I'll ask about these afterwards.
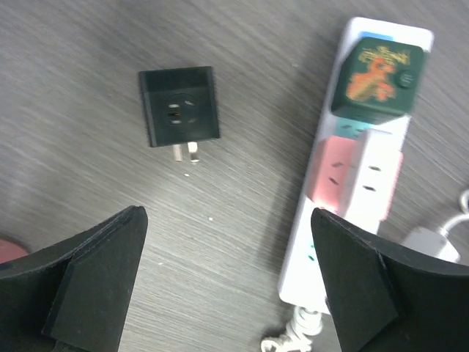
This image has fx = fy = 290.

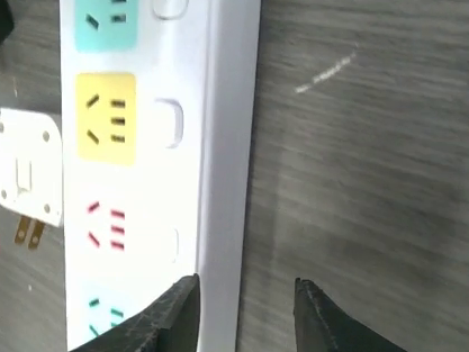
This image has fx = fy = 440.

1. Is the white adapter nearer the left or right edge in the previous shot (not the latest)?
right
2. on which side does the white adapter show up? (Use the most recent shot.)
left
